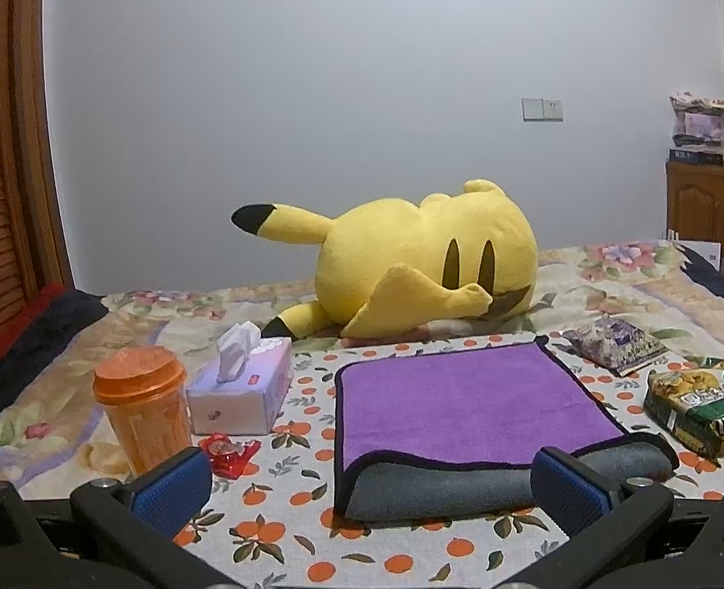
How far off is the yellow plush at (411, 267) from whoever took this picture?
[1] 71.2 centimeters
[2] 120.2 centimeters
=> 1
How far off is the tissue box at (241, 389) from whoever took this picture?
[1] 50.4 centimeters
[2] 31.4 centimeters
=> 1
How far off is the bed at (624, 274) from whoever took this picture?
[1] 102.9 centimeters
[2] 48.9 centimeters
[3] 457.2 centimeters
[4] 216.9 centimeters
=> 1
